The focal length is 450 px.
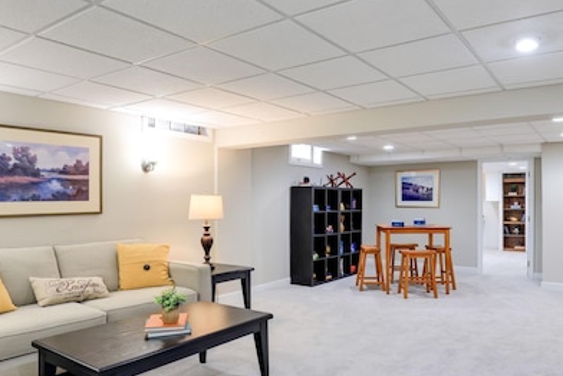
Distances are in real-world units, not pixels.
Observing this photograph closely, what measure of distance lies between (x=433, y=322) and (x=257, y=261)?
2592mm

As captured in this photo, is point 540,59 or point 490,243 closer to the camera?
point 540,59

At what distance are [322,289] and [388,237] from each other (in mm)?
1222

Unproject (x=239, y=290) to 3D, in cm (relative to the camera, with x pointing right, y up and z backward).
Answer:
(-55, -137, -595)

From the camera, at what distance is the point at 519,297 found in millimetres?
5720

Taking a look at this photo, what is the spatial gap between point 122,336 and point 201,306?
79 centimetres

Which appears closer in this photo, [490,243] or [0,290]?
[0,290]

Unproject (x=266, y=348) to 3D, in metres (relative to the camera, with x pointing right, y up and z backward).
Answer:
(-0.10, -1.11, -3.09)

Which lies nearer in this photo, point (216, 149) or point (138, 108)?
point (138, 108)

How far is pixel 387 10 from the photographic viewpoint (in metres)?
2.20

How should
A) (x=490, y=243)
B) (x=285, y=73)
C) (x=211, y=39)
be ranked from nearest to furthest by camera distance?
(x=211, y=39) < (x=285, y=73) < (x=490, y=243)

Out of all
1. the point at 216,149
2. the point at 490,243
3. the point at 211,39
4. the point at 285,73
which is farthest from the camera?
the point at 490,243

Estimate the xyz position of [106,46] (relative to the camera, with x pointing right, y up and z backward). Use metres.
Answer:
(-1.04, 0.85, -2.80)

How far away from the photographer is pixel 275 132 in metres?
5.05

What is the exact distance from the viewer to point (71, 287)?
144 inches

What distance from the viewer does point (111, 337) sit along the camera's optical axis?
2745mm

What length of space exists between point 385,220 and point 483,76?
20.0 feet

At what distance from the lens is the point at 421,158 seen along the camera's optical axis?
8.01 metres

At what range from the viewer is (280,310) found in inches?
203

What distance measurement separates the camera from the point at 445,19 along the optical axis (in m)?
2.28

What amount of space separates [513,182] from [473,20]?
37.2 ft

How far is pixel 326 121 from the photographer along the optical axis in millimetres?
4673

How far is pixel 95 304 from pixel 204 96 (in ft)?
6.33
